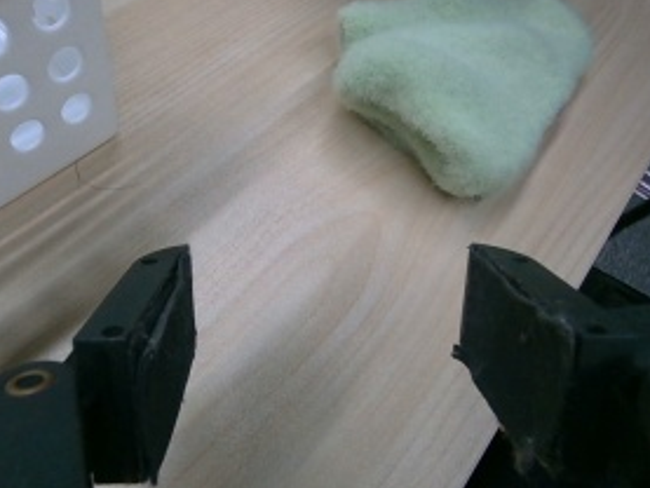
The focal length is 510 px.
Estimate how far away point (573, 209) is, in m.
0.17
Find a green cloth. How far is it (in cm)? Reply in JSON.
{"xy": [465, 59], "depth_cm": 16.3}
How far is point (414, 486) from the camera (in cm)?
11.9
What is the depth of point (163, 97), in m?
0.17
